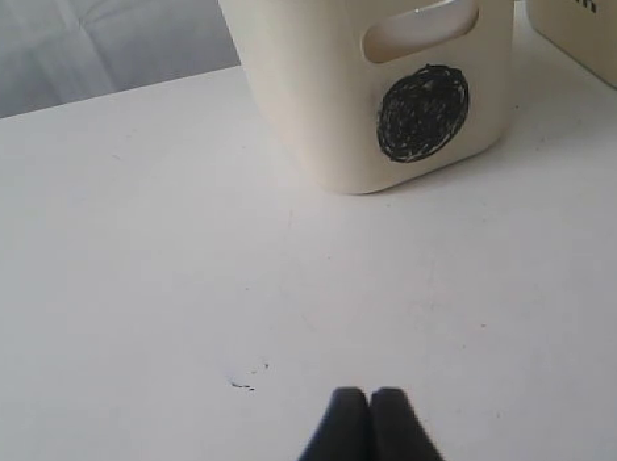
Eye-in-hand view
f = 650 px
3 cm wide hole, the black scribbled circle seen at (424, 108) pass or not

No

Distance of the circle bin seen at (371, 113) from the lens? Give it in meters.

0.417

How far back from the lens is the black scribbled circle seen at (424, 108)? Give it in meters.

0.429

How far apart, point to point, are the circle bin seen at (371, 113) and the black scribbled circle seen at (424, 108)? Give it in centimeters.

3.8

